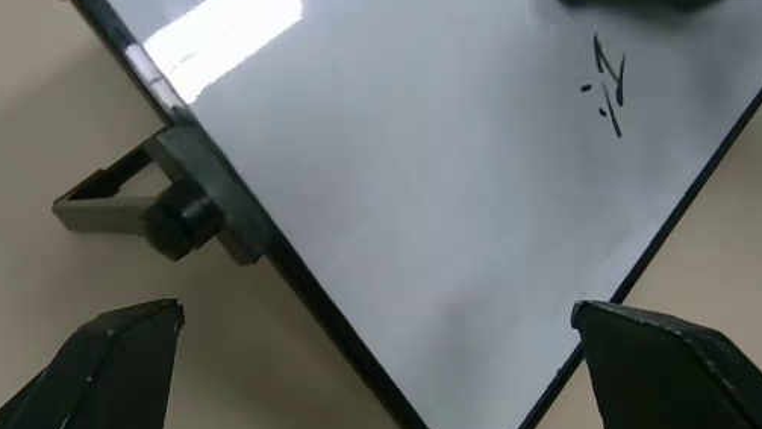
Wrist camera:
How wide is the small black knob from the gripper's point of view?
1.2 centimetres
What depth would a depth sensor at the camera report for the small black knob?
9.5 centimetres
